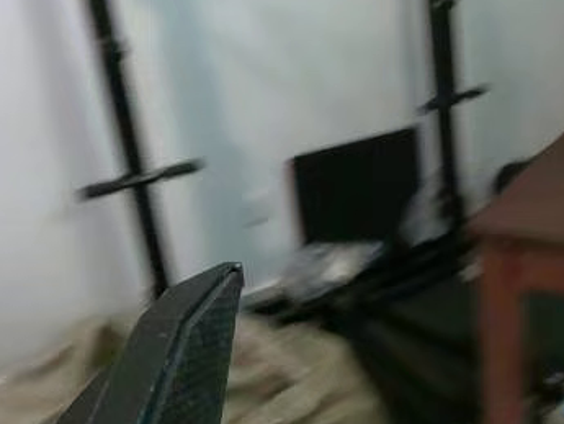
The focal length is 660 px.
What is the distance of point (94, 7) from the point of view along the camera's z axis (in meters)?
1.347

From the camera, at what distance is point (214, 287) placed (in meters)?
0.103

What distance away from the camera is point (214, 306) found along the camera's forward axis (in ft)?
0.326

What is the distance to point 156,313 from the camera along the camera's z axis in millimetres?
98

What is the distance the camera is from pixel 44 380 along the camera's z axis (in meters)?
0.995

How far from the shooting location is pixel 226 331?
0.349 feet

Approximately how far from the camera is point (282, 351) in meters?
1.031

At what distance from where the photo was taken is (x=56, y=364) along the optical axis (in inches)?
39.70

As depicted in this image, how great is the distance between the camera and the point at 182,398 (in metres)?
0.085
